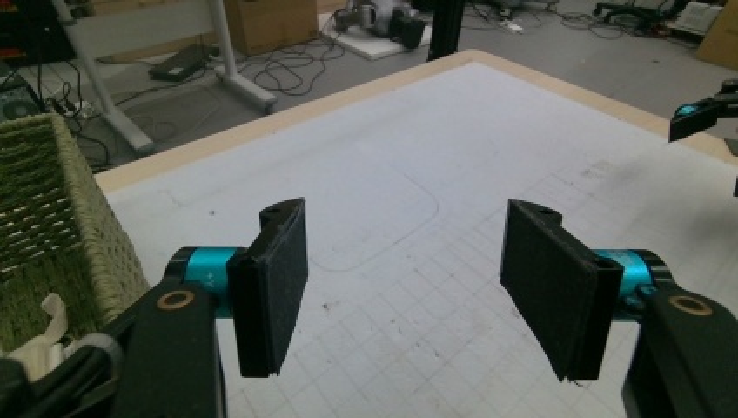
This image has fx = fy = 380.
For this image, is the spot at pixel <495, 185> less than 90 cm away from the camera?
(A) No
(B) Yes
B
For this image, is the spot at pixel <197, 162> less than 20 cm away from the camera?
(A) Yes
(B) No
B
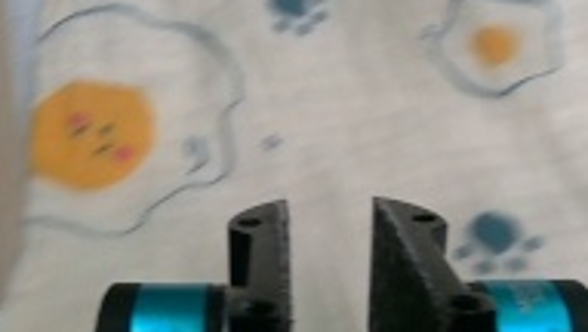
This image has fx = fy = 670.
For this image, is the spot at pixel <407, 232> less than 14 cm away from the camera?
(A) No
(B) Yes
B
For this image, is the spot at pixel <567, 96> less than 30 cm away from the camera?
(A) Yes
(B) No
A
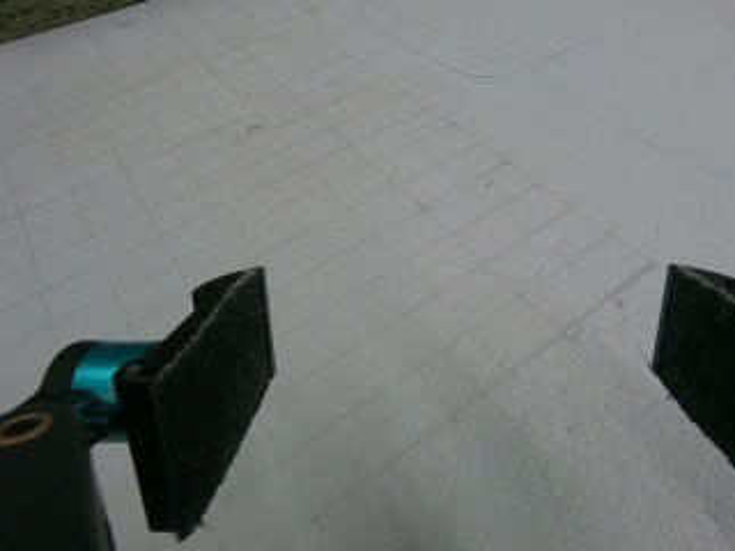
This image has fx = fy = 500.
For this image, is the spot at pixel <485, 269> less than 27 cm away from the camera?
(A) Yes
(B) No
A
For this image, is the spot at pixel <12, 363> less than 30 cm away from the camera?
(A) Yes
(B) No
A
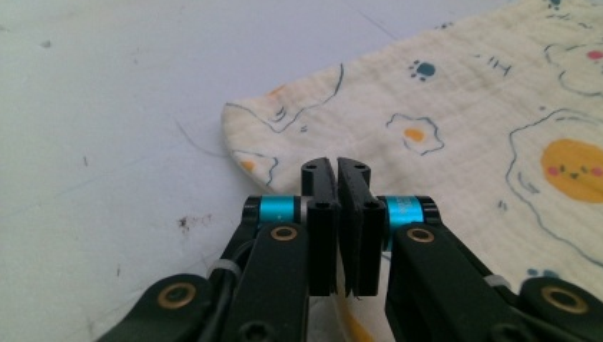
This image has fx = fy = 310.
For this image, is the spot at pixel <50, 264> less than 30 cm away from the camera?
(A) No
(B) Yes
B
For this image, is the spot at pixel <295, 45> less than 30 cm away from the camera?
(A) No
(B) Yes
B
